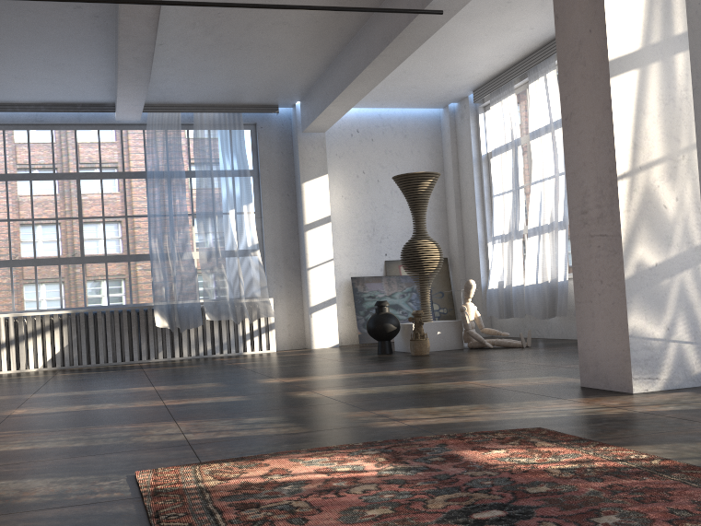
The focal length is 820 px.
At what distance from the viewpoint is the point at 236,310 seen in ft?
40.3

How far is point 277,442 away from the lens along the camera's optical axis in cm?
390

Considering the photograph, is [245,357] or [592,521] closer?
[592,521]

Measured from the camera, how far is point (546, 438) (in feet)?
11.5

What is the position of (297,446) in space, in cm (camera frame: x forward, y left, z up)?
(376, 25, -85)

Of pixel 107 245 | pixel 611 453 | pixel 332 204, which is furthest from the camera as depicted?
pixel 332 204

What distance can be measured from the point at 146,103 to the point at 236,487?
1069 cm

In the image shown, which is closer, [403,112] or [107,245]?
[107,245]

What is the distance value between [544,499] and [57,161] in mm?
11519

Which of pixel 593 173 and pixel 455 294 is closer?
pixel 593 173

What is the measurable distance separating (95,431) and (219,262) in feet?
26.2

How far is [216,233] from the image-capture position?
504 inches

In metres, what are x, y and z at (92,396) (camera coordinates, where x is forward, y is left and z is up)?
(7.07, 2.25, -1.16)

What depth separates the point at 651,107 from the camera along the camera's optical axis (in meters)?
5.04

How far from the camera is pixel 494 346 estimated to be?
1046 cm

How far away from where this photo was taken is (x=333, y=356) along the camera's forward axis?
1076cm

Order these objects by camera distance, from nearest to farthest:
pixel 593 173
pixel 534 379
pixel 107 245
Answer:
1. pixel 593 173
2. pixel 534 379
3. pixel 107 245

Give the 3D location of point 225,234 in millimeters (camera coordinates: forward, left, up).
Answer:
(12927, 1984, 450)

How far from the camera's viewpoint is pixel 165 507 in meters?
2.64

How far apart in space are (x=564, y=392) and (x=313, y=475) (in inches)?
104

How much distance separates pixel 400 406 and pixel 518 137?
308 inches

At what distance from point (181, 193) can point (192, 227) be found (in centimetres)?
55

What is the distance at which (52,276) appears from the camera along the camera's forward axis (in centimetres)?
1238
